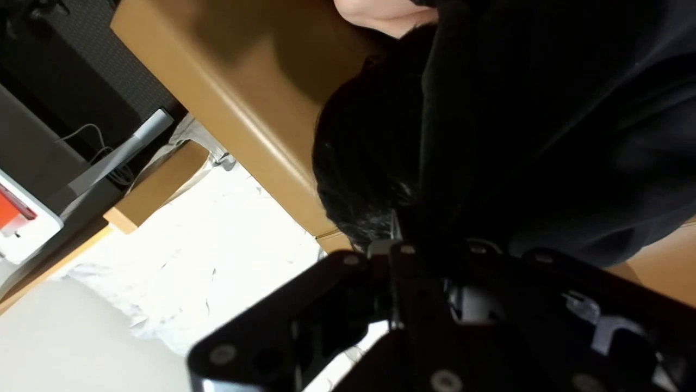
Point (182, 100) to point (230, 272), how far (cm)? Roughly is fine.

80 cm

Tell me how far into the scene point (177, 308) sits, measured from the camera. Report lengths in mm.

1813 mm

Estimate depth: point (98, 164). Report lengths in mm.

1974 mm

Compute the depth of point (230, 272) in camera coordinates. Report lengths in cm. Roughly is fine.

143 cm

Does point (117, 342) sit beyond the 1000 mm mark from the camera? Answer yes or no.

yes

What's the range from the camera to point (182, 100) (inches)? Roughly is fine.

31 in

